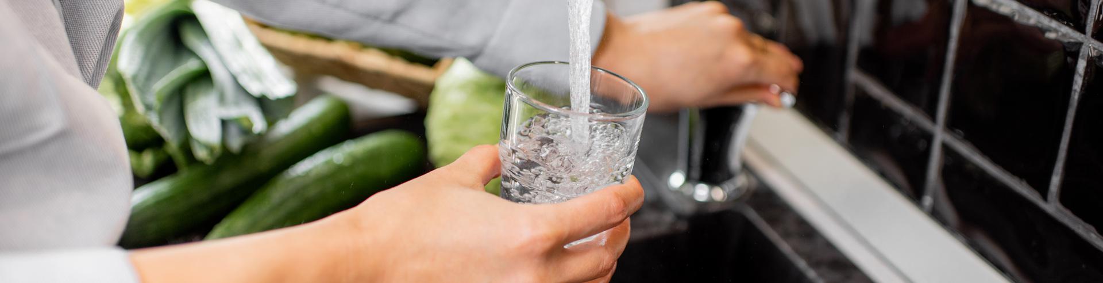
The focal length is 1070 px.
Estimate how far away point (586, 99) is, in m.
0.591
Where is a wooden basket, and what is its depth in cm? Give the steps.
Position in the image: (351, 63)
Endpoints: (245, 21), (432, 83)
Span in the image = √((432 - 245)² + (83 - 21)²) = 197 px
Real span ≈ 18.0 cm
Depth = focal length × real span / span in the image = 1070 × 18.0 / 197 = 97.8 cm
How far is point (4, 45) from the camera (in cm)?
50.1
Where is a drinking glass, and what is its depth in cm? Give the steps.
Position in the image: (555, 138)
Endpoints: (502, 165), (646, 95)
Span in the image = √((646 - 502)² + (165 - 95)²) = 160 px
Real span ≈ 8.6 cm
Depth = focal length × real span / span in the image = 1070 × 8.6 / 160 = 57.5 cm
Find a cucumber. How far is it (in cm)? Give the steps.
Position in the image: (232, 175)
Endpoints: (119, 241), (346, 109)
Span in the image = √((346 - 119)² + (241 - 109)²) = 263 px
Real span ≈ 19.2 cm
Depth = focal length × real span / span in the image = 1070 × 19.2 / 263 = 78.1 cm
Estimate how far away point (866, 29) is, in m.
0.867
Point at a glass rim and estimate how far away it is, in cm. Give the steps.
Position in the image: (573, 112)
Endpoints: (505, 82), (647, 107)
Span in the image = √((647 - 505)² + (107 - 82)²) = 144 px
Real span ≈ 7.6 cm
Depth = focal length × real span / span in the image = 1070 × 7.6 / 144 = 56.5 cm
